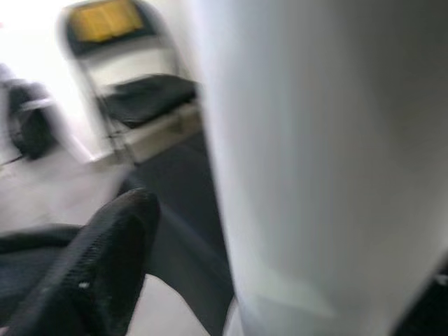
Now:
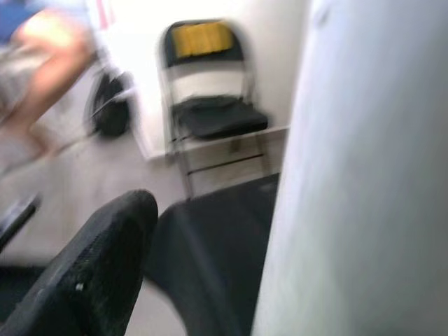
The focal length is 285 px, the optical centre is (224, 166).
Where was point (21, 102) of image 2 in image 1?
out of view
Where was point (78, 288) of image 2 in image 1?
on the gripper
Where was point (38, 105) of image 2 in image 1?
out of view
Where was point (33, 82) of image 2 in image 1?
out of view
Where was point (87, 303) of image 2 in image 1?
on the gripper
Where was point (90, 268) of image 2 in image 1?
on the gripper
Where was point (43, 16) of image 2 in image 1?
out of view
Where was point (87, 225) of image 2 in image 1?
on the gripper
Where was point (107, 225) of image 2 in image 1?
on the gripper
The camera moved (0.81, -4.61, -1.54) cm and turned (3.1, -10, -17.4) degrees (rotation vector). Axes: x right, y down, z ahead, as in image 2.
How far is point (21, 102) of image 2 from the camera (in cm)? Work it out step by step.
In image 1: out of view, so can't triangulate
Estimated depth ≈ 85.6 cm
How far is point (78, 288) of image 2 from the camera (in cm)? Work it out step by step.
In image 1: it moves with the camera, so can't triangulate
Estimated depth ≈ 5.8 cm
